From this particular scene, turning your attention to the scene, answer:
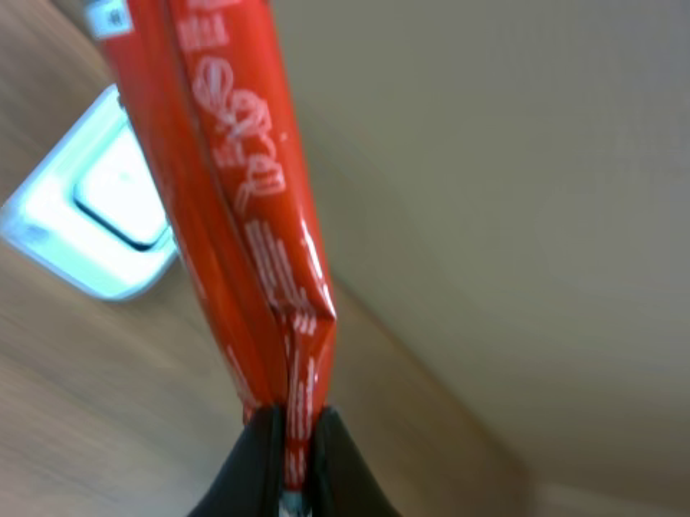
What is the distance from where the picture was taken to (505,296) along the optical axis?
1.409ft

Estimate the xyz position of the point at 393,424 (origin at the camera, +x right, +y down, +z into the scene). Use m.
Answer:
(0.055, 0.196, 0.558)

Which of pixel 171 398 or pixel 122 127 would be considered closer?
pixel 122 127

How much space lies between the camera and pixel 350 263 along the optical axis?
19.14 inches

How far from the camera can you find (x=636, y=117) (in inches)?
10.08

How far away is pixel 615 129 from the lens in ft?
0.873

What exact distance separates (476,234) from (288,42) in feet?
0.657

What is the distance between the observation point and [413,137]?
0.321 m

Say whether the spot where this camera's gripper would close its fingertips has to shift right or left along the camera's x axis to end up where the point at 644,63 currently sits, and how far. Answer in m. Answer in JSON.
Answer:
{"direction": "right", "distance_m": 0.151}

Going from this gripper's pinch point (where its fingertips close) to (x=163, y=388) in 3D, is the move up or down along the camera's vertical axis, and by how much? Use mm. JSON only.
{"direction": "down", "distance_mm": 68}

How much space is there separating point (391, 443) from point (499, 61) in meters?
0.436

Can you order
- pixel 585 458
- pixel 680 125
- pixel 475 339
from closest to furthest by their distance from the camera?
1. pixel 680 125
2. pixel 475 339
3. pixel 585 458

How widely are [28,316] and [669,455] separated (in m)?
0.659

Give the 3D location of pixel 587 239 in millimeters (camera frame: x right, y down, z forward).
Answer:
(166, -14, 339)

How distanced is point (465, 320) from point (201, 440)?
0.917ft

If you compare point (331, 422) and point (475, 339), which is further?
point (475, 339)

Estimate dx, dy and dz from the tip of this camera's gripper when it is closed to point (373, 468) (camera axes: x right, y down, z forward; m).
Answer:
(0.040, 0.199, 0.428)

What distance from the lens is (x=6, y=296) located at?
283 mm

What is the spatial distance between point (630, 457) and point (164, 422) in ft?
1.834

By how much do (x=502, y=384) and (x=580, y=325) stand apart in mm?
175

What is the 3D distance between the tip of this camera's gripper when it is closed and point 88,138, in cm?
24.8

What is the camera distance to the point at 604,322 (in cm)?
40.6

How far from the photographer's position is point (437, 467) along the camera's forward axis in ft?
2.011

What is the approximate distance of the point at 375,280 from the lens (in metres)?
0.494

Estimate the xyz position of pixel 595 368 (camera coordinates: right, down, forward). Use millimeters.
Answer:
(237, 105, 469)

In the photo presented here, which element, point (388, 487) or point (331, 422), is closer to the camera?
point (331, 422)

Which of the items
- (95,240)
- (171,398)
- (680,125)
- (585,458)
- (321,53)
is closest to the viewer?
(680,125)
